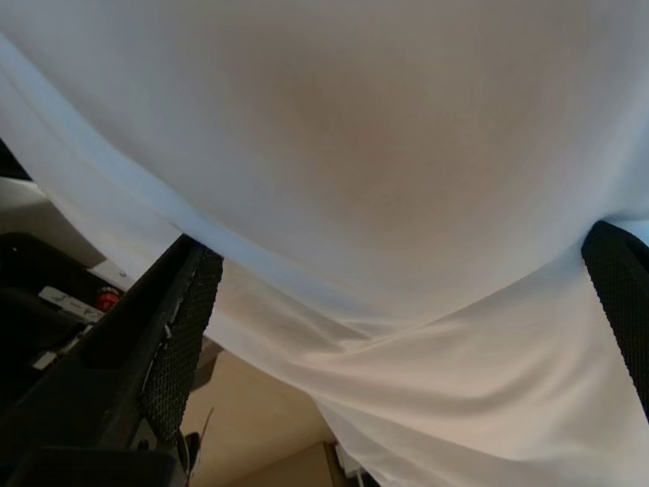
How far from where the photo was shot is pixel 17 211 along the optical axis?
0.433 meters

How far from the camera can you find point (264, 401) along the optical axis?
1328mm

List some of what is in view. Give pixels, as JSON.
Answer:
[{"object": "duvet", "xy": [363, 170]}]

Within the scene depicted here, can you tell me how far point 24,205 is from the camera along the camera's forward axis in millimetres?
430

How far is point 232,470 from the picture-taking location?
1.610 meters

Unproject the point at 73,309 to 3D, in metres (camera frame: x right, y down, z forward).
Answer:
(-0.281, 0.075, 0.555)

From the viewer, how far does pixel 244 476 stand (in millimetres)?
1670

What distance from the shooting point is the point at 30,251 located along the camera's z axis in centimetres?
47.8

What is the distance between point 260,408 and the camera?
135.0 centimetres

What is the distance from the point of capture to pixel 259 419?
1.398 metres
